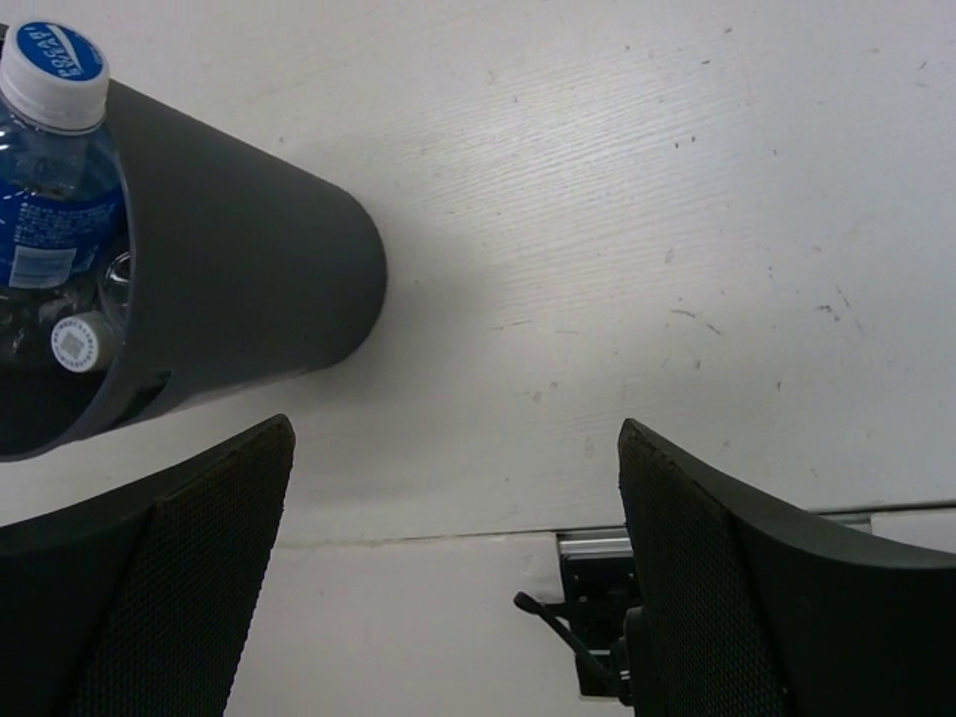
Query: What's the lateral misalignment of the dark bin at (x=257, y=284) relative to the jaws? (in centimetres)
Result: Left 11.0 cm
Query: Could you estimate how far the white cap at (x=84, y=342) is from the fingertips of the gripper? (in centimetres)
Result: Approximately 25.1 cm
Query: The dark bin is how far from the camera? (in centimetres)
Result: Approximately 30.5 cm
